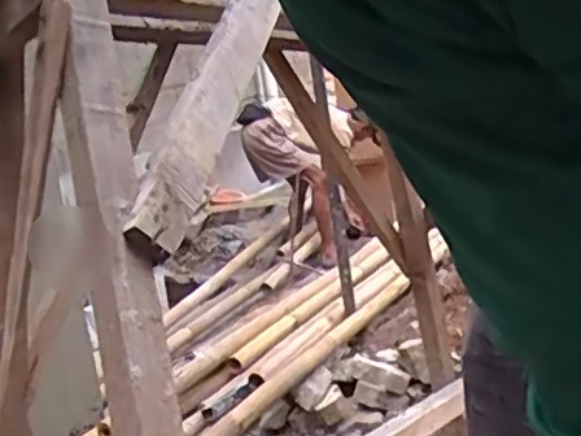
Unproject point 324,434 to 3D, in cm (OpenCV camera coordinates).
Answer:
(10.8, 68.7, 236.4)

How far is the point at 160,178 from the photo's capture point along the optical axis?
0.85 m

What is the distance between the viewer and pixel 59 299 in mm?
1198

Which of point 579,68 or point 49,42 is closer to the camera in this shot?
point 579,68

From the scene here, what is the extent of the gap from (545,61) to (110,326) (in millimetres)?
663

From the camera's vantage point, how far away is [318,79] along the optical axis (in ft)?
8.45

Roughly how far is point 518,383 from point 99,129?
22.04 inches

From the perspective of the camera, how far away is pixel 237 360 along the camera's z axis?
2764 mm

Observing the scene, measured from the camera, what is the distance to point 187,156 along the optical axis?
2.962 ft

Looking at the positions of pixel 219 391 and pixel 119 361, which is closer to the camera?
pixel 119 361

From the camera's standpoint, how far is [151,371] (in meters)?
0.82

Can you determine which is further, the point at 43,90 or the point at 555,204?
the point at 43,90

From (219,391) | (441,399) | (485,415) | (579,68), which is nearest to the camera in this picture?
(579,68)

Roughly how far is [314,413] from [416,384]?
13.72 inches

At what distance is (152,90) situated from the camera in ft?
4.37

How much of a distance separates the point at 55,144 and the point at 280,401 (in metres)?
1.69

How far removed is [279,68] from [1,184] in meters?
0.69

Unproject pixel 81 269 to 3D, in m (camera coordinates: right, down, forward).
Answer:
(-0.359, 0.088, 1.249)

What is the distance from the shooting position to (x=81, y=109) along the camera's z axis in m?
0.85

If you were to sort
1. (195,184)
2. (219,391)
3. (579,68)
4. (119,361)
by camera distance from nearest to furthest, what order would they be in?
(579,68) < (119,361) < (195,184) < (219,391)

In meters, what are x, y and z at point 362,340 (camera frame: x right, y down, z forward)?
(0.261, 0.447, 2.718)

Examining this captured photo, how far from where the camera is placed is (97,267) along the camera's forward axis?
4.267 ft

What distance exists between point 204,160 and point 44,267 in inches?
14.88
